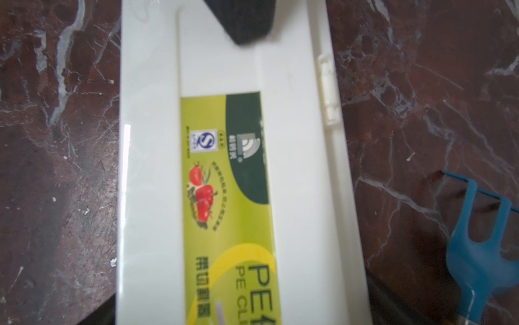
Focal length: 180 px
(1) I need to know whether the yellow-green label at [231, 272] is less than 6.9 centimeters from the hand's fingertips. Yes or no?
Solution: yes
